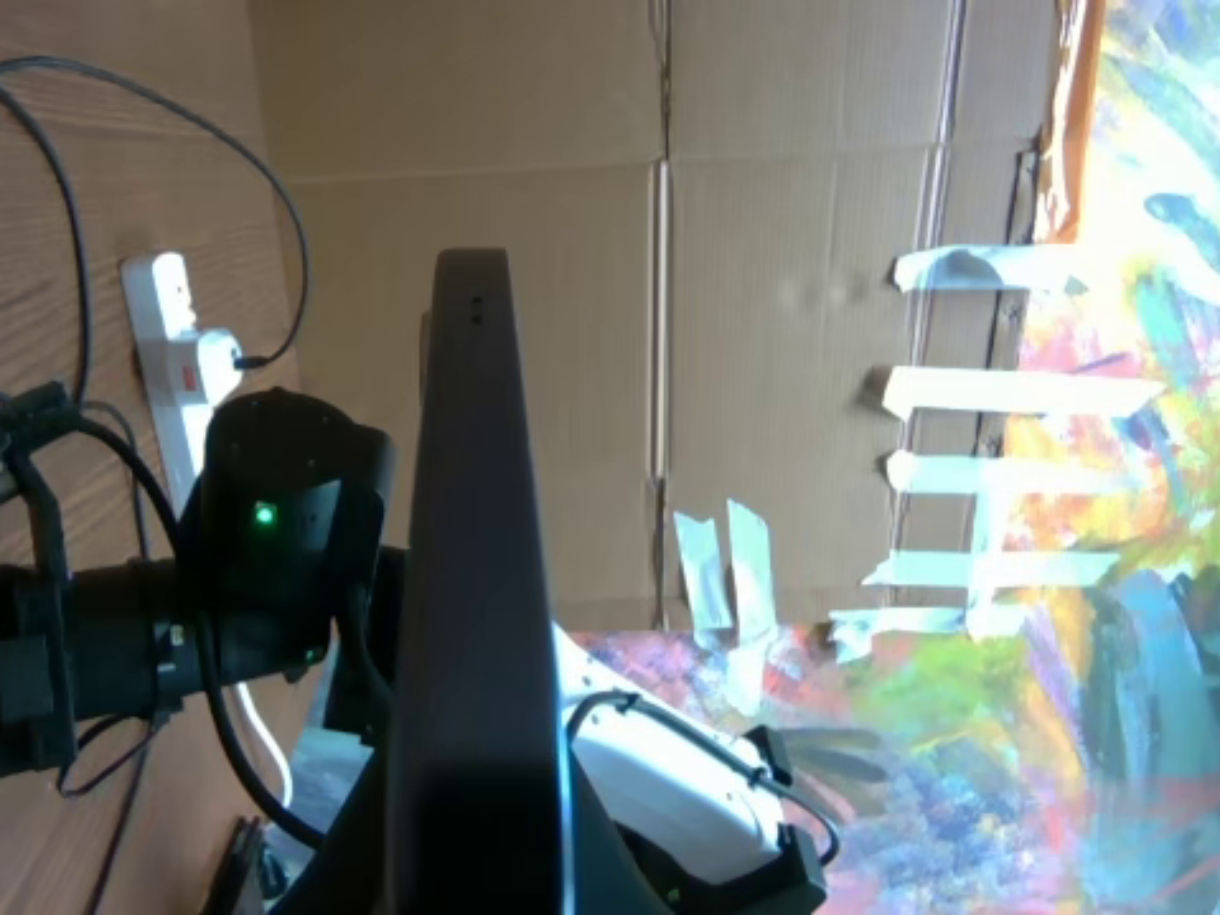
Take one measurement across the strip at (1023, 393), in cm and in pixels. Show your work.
Actual size ≈ 32.9 cm
Endpoints: (885, 393), (1160, 393)
Size in the image = 1160 − 885 = 275 px
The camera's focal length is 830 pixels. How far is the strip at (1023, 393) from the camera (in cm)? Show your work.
Distance from the camera = focal length × actual size ÷ size in the image = 830 × 32.9 ÷ 275 = 99.3 cm
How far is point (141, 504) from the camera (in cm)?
57.5
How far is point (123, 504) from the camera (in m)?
0.55
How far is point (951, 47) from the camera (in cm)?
85.4
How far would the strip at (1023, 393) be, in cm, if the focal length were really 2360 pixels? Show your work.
Distance from the camera = focal length × actual size ÷ size in the image = 2360 × 32.9 ÷ 275 = 282.3 cm
